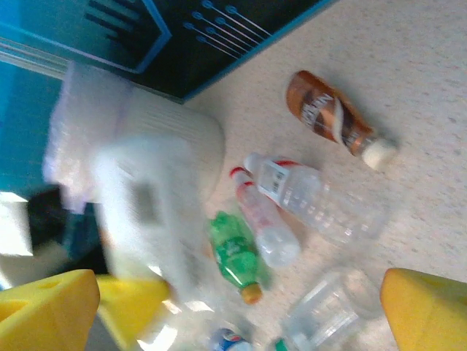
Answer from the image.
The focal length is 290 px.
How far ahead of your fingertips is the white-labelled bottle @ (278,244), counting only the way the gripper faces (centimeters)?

About 21.5 centimeters.

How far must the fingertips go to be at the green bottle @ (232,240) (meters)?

About 0.364 meters.

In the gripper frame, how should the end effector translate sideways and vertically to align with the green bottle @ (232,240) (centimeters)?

Left: 0.6 centimeters and down: 21.6 centimeters.

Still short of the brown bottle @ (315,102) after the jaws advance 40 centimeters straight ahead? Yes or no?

No.

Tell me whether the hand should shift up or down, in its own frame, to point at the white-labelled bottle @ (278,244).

Down.

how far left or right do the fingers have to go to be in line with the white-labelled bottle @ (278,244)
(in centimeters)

Right: 5.2 centimeters.

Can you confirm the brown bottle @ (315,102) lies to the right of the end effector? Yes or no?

Yes.

